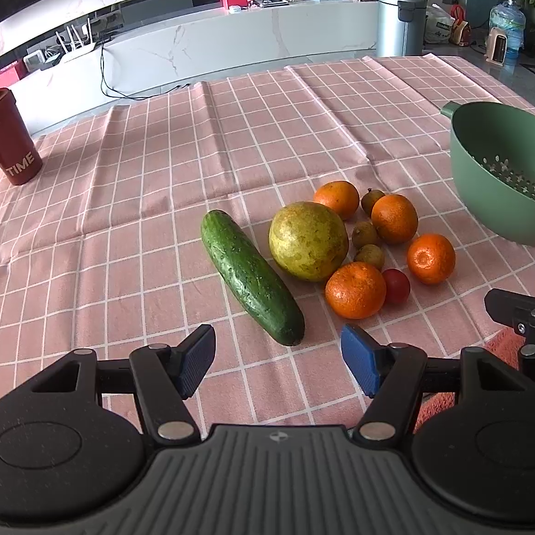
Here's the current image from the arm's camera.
1. In this picture, how far from the camera is the red tumbler marked TIME at (7, 142), in millimeters?
398 mm.
2. Edge to edge, how wide is the large yellow-green fruit at (307, 241), in millimeters?
67 mm.
3. For this photo, is the empty green colander at (524, 172) or the cucumber at (250, 276) closer to the camera?
The cucumber.
4. Determine the physical width of the cucumber at (250, 276). Measure in millimeters.
38 mm.
5. Could you figure out which of the pink checked tablecloth at (138, 241) and the red tomato at (396, 286) is farther away?
The pink checked tablecloth.
